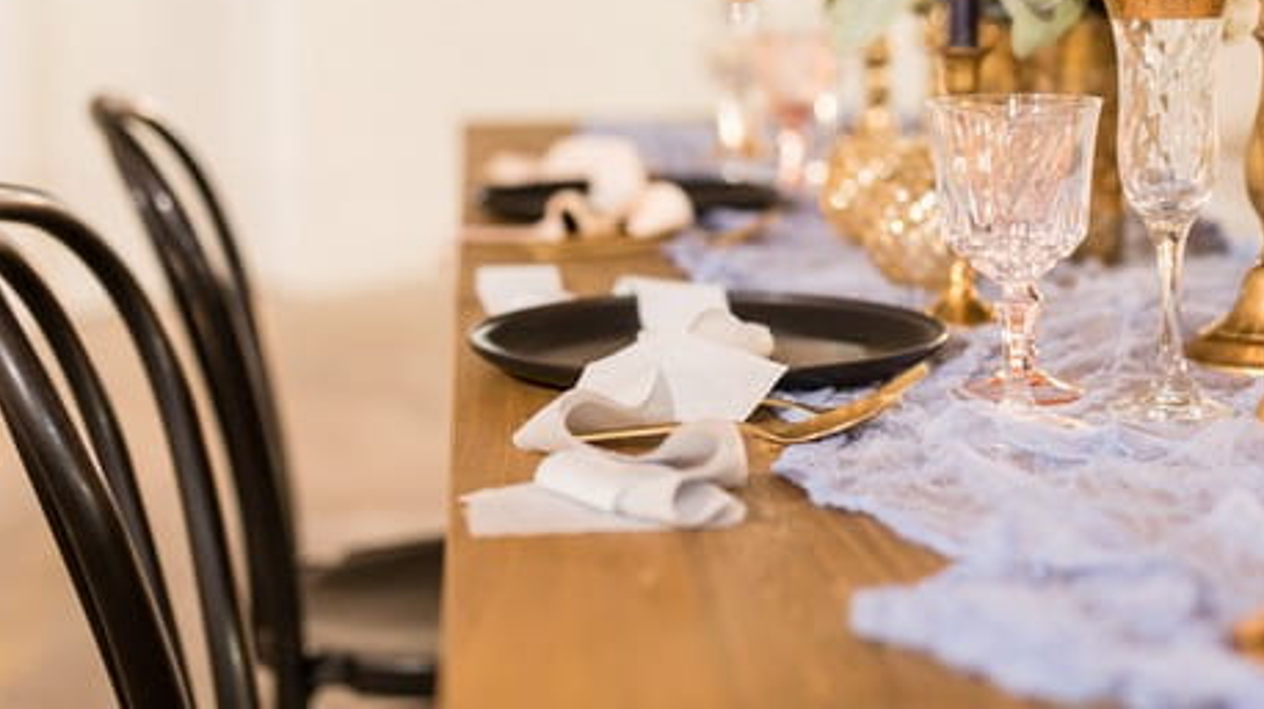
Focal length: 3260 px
From the lens, the black plate at column 785, row 315 is about 1.9 metres away.
From where the picture was taken, the crystal wine glass at column 1168, row 155 is about 1.6 metres away.
The distance between the lens and the surface at column 975, row 136 is 1.6 metres.
Measured point to point, the black plate at column 785, row 315 and the crystal wine glass at column 1168, row 155 are 0.3 metres apart.
